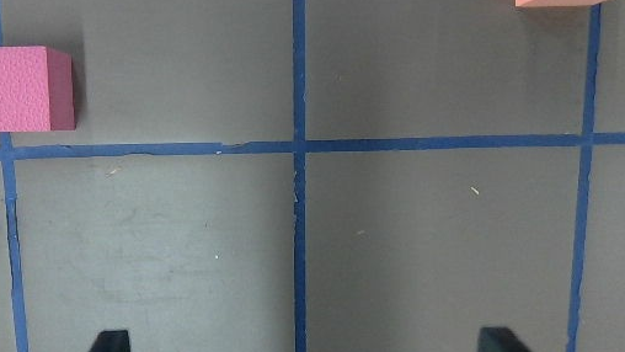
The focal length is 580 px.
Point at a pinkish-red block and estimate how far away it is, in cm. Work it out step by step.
Pixel: (16, 89)
Edge pixels: (17, 47), (19, 132)
Apparent span = √((19 − 17)² + (132 − 47)²) = 85 px
Real span ≈ 5.9 cm
Distance from the camera = focal length × real span / apparent span = 580 × 5.9 / 85 = 40.3 cm
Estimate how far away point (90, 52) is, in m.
0.460
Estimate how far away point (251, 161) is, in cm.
47.6
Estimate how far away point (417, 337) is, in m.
0.503
